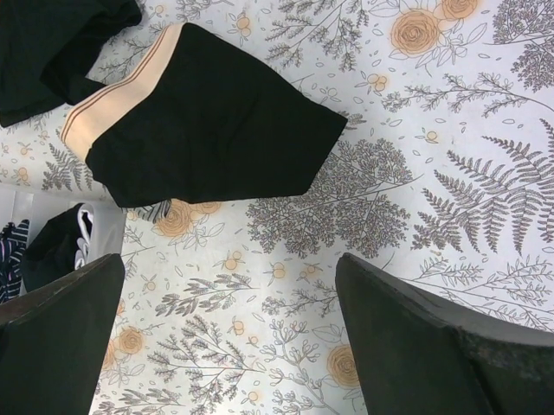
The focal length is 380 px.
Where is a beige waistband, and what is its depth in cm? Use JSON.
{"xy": [97, 112], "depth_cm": 31.9}
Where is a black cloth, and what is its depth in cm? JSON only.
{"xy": [51, 32], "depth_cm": 33.2}
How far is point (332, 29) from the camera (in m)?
0.344
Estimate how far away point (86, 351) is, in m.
0.113
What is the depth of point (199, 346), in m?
0.376
